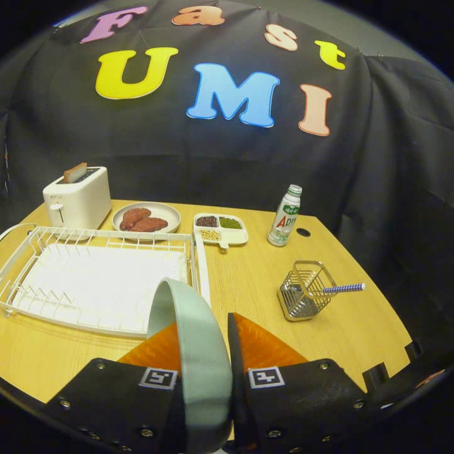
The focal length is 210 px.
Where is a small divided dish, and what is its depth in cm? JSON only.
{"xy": [221, 228], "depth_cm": 60.3}
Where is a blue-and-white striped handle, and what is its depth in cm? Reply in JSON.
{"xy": [343, 288], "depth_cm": 29.0}
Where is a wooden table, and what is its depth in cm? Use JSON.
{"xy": [250, 284], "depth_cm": 43.6}
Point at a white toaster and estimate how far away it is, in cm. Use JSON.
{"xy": [79, 198], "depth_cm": 39.5}
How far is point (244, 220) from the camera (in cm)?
72.9
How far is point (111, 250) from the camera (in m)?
0.459
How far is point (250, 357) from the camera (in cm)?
8.4
